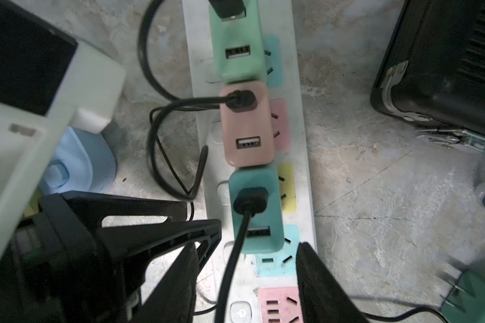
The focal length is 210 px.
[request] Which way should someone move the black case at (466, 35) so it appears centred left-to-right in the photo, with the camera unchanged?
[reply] left
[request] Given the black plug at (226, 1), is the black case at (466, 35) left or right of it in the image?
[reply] right
